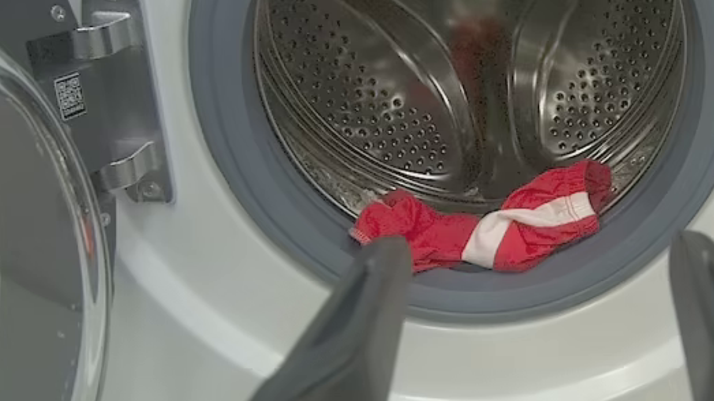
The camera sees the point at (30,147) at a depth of 27.2 centimeters.
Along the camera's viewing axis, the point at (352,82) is 80.3 centimeters out.
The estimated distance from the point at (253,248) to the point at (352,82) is 37.4 centimeters.
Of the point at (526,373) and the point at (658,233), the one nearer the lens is the point at (658,233).
